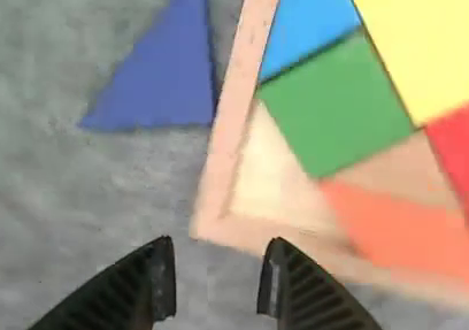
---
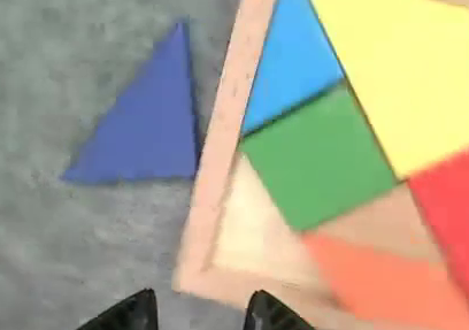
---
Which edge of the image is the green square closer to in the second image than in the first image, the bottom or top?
Bottom.

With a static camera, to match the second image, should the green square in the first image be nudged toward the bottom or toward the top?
Toward the bottom.

